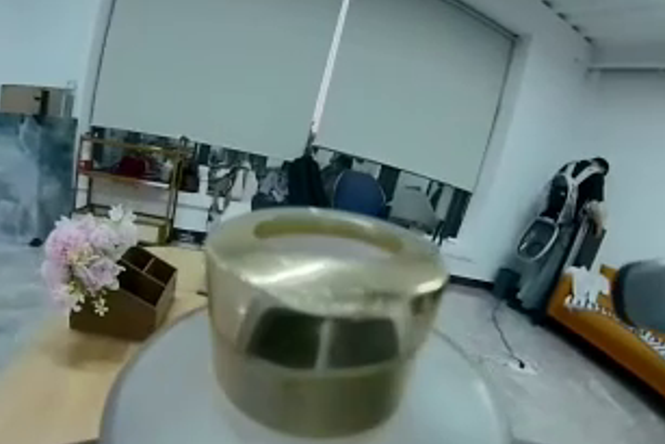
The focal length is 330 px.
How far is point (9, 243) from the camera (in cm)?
164.5
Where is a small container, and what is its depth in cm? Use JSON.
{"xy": [310, 427], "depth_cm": 6.3}
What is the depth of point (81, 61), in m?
1.778
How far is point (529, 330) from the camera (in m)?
2.189
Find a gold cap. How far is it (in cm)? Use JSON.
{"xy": [326, 312], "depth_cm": 6.0}
